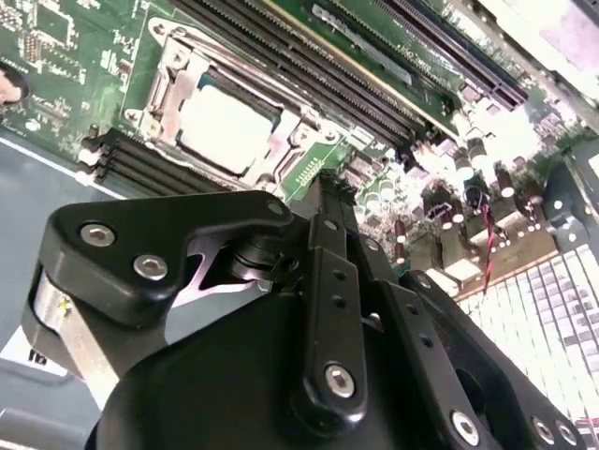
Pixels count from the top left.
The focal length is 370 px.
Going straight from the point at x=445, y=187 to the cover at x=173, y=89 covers 6.0 in.
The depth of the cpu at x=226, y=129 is 7.5 in.
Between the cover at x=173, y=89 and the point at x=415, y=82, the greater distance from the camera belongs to the cover at x=173, y=89.
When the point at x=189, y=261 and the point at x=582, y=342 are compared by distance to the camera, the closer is the point at x=189, y=261.
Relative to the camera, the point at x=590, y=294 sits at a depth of 6.3 in.
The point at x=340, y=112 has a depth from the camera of 7.1 in.
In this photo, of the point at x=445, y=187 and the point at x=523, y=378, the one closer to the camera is the point at x=523, y=378.
